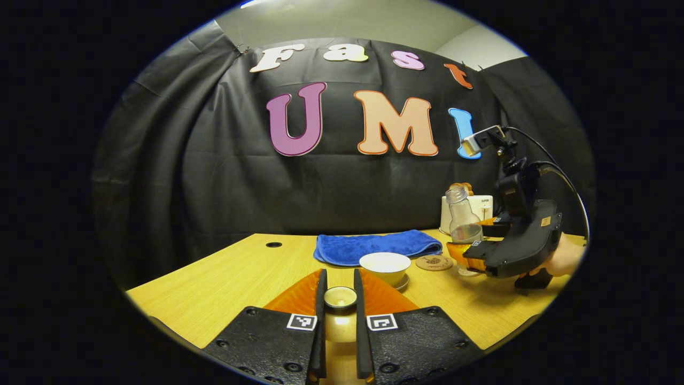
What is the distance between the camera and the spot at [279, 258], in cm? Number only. 36.7
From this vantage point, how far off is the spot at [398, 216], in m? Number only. 0.620
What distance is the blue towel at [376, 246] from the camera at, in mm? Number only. 383
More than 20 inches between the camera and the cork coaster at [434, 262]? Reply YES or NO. NO
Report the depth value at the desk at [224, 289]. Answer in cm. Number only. 18.7
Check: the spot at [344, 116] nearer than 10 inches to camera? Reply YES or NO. NO
